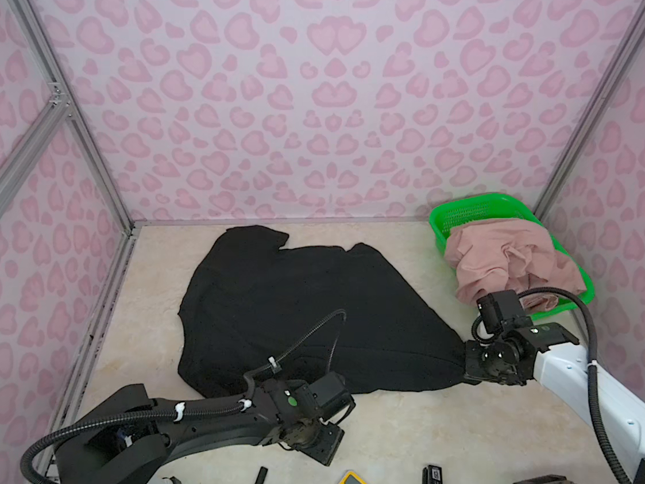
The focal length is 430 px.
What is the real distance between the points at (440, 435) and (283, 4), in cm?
90.9
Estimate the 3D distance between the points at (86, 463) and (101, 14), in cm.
81.9
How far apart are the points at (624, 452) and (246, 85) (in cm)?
91.4
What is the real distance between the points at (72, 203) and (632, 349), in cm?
130.0
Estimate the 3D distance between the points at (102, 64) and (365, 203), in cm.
72.2
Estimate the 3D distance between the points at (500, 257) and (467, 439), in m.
0.374
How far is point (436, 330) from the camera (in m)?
1.005
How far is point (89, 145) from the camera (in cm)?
103.6
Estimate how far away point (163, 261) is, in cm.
115.2
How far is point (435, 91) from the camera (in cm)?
97.8
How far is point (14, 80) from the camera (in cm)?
82.2
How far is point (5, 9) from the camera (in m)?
0.791
